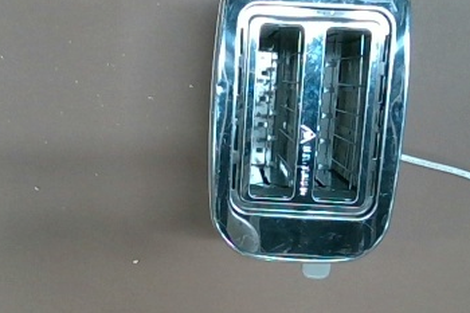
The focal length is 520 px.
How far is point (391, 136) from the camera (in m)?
0.415
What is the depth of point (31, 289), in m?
0.630
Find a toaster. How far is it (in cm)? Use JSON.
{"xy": [308, 144], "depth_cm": 41.9}
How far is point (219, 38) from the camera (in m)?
0.407
